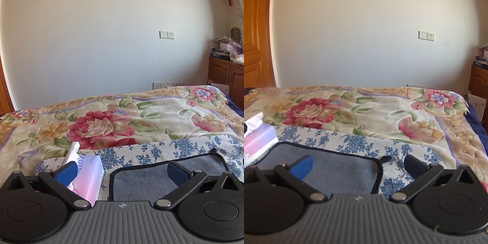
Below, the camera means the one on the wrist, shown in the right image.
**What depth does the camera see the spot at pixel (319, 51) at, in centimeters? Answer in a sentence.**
The camera is separated from the spot at pixel (319, 51) by 135.8 centimeters.

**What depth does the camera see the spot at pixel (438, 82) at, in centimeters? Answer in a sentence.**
The camera is separated from the spot at pixel (438, 82) by 130.4 centimeters.

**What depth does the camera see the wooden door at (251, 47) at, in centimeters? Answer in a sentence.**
The camera is separated from the wooden door at (251, 47) by 101.4 centimeters.

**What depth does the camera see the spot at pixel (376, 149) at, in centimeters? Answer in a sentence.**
The camera is separated from the spot at pixel (376, 149) by 34.4 centimeters.

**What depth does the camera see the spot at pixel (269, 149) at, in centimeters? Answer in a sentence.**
The camera is separated from the spot at pixel (269, 149) by 32.0 centimeters.

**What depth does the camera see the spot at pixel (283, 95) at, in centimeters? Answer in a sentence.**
The camera is separated from the spot at pixel (283, 95) by 71.8 centimeters.

